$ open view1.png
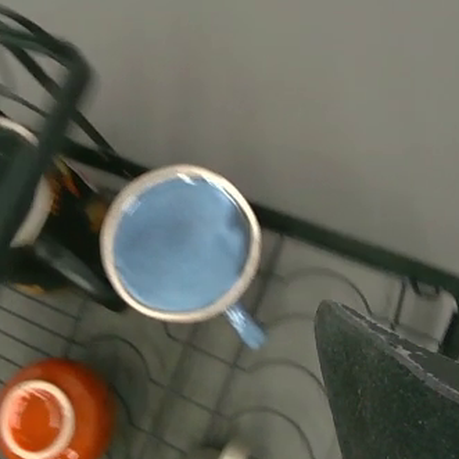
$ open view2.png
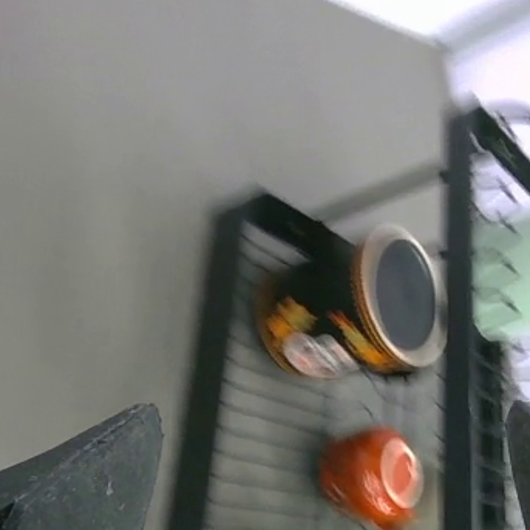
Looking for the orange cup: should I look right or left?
right
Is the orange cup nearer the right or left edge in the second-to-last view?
left
